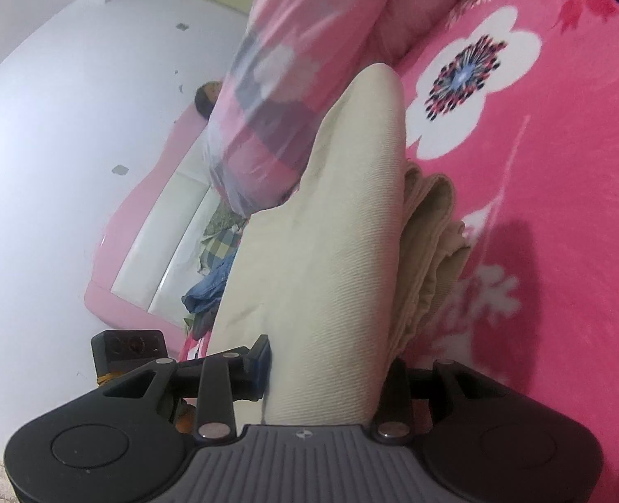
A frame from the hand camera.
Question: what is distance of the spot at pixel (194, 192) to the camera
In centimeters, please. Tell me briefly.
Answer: Depth: 134.1 cm.

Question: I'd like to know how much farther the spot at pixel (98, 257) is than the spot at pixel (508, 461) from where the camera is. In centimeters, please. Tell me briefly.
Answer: 110.2 cm.

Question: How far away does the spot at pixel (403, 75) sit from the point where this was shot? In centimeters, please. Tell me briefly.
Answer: Close to 45.9 cm.

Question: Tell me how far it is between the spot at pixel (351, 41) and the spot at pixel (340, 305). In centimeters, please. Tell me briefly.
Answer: Straight line: 53.8 cm.

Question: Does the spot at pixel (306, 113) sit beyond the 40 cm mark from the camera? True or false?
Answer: True.

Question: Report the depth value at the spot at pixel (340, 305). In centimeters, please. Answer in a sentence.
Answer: It's about 8.0 cm away.

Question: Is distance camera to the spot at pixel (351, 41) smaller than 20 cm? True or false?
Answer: False.

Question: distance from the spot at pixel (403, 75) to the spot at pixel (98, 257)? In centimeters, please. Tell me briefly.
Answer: Just about 134.2 cm.

